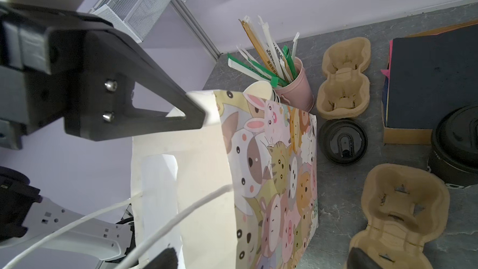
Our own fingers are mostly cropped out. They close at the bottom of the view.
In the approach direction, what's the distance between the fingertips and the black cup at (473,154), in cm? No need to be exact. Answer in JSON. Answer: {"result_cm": 12}
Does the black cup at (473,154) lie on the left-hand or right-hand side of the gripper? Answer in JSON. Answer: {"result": "right"}
